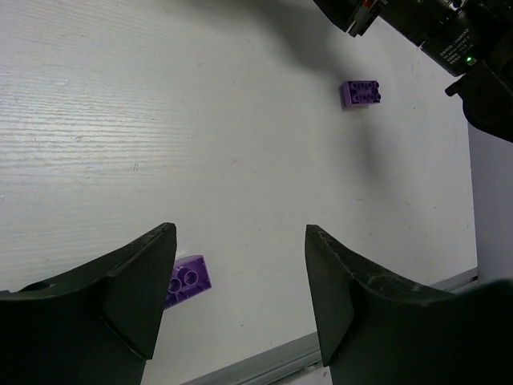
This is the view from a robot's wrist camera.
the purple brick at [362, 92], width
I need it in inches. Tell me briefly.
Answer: The purple brick at [362, 92]: about 1.2 inches.
